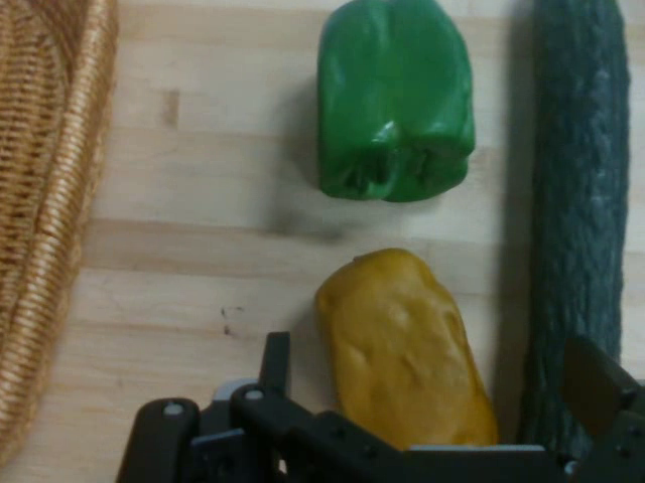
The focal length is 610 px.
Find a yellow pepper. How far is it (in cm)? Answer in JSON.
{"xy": [408, 382], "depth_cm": 21.2}
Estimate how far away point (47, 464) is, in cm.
25.7
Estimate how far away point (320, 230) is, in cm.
27.7
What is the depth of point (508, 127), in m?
0.285
